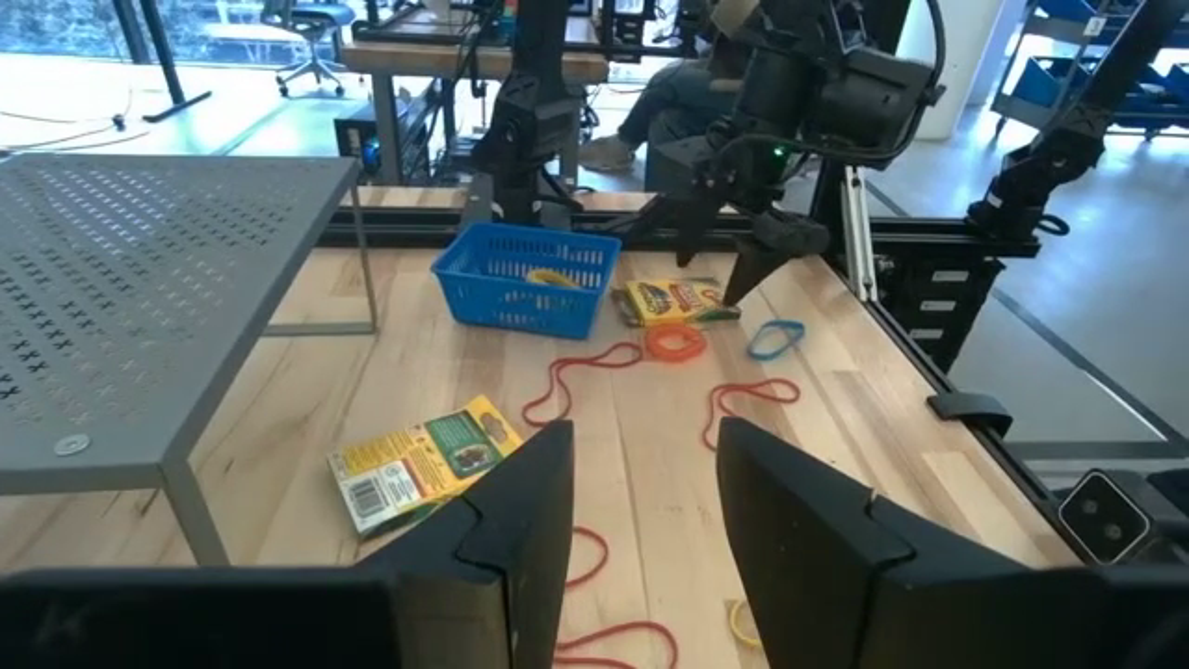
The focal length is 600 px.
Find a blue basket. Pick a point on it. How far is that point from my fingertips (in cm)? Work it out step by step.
Where the fingertips would meet: at (654, 445), depth ≈ 11.0 cm
Blue basket: at (496, 251), depth ≈ 61.6 cm
Ahead = object depth - fingertip depth = 61.6 - 11.0 = 50.6 cm
Right of the fingertips ≈ -11.4 cm
Down from the fingertips ≈ -10.9 cm
Distance = sqrt(ahead^2 + right^2 + down^2) = sqrt(50.6^2 + (-11.4)^2 + (-10.9)^2) = 53.0 cm
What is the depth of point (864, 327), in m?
0.585
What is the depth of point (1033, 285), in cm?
259.4
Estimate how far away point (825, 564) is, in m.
0.068
